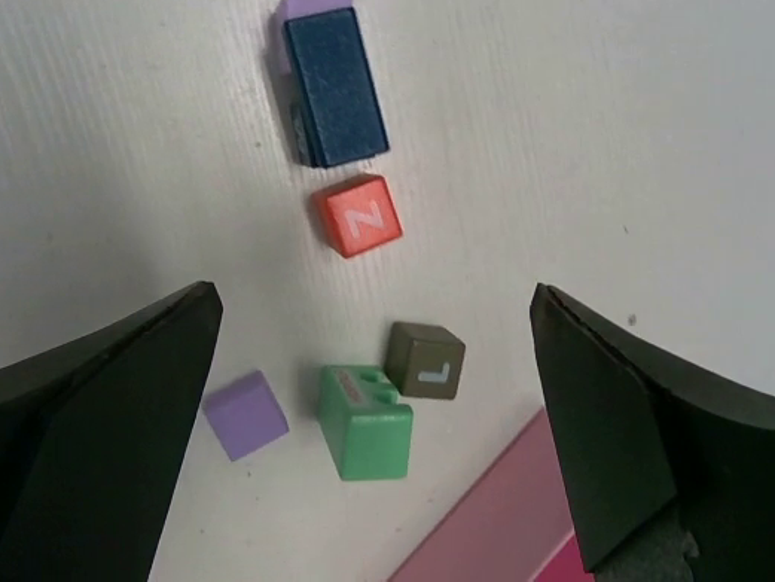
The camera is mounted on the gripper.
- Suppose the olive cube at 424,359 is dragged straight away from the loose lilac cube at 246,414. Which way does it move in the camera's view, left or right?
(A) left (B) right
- (B) right
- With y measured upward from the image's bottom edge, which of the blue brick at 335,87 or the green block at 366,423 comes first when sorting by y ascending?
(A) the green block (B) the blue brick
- (A) the green block
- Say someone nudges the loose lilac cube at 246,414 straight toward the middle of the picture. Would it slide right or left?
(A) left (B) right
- (B) right
